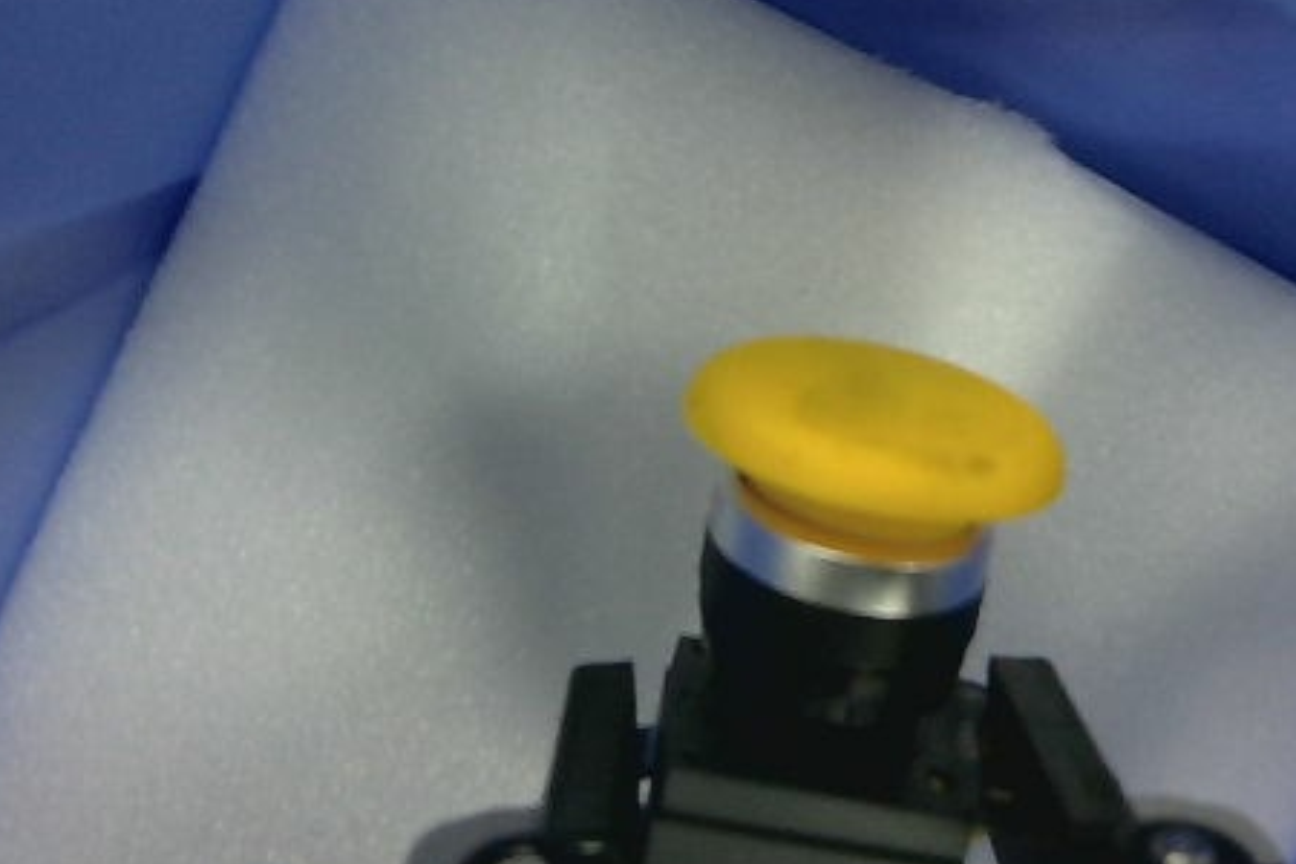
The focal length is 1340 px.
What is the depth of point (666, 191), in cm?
16.7
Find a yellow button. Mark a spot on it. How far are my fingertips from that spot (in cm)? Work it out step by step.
Where the fingertips would meet: pixel (809, 738), depth ≈ 16.0 cm
Yellow button: pixel (888, 444), depth ≈ 13.4 cm
Ahead = object depth − fingertip depth = 13.4 − 16.0 = -2.6 cm
Right of the fingertips ≈ 0.6 cm
Down from the fingertips ≈ -3.9 cm
Straight-line distance = √(ahead² + right² + down²) = √((-2.6)² + 0.6² + (-3.9)²) = 4.7 cm
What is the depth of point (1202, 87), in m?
0.147
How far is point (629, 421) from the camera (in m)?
0.173
